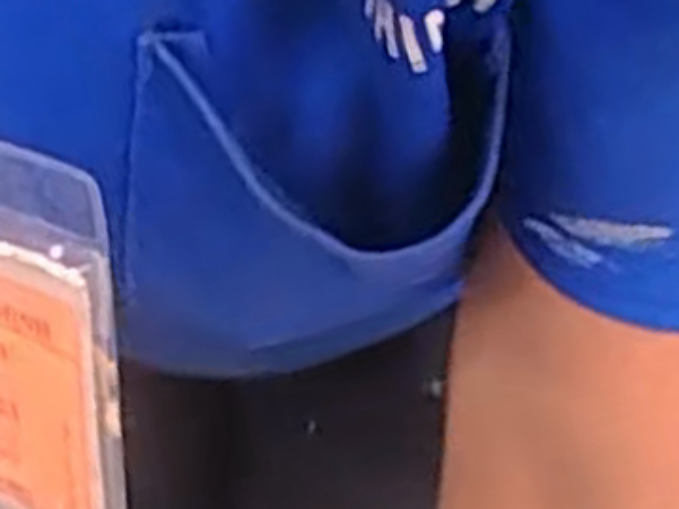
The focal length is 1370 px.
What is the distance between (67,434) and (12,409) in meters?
0.017

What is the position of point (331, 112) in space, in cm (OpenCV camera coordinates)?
(-0.2, -2.6, 26.0)

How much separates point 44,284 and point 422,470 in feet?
1.062

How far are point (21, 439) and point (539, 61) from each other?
0.114 meters

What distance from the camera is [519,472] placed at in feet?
1.069

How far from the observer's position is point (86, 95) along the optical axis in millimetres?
259

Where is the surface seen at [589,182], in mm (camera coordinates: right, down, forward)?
(43, -12, 244)

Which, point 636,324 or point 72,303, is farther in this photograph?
point 636,324

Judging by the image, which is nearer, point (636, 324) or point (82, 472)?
point (82, 472)

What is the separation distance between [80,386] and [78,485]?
2.1 centimetres

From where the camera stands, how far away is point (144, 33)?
9.64 inches

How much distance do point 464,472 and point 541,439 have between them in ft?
0.139

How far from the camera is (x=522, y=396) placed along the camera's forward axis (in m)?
0.304

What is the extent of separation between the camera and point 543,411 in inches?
11.78

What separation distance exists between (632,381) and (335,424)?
28.5cm

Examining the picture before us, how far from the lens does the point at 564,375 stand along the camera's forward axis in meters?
0.284

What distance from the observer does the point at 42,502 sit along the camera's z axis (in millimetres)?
252

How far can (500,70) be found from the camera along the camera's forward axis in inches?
9.22

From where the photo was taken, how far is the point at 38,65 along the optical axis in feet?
0.843

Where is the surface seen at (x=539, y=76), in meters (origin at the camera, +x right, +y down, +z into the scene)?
(0.032, -0.029, 0.233)
